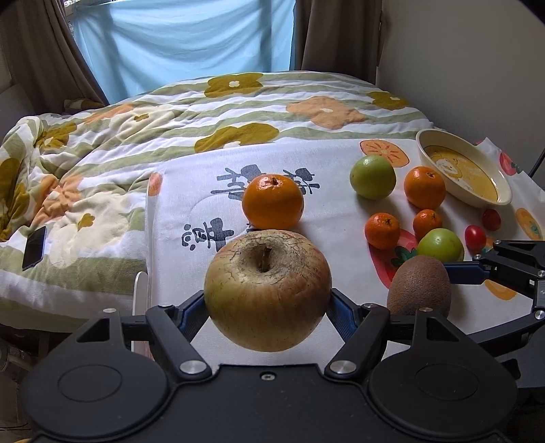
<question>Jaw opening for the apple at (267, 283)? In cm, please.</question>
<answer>6.3 cm</answer>
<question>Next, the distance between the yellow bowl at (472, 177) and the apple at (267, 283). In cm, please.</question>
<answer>42.9 cm</answer>
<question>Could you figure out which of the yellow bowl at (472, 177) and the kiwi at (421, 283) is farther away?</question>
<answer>The yellow bowl</answer>
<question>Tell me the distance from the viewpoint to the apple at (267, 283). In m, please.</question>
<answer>0.113 m</answer>
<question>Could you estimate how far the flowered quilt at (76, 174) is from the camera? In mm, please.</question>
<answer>654 mm</answer>
